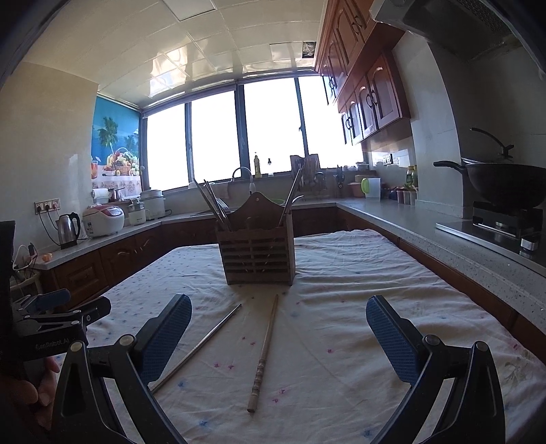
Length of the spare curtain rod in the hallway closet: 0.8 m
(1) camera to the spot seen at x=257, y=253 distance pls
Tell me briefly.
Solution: The depth of the spot seen at x=257, y=253 is 406 millimeters.
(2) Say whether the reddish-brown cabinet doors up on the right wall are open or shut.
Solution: The upper cabinet doors are shut.
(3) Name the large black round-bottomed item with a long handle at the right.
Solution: A wok with a lid.
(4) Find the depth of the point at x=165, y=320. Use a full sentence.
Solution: The point at x=165, y=320 appears at a camera distance of 78 millimeters.
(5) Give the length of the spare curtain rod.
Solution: 0.8 m
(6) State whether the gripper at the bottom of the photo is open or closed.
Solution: The gripper is open.
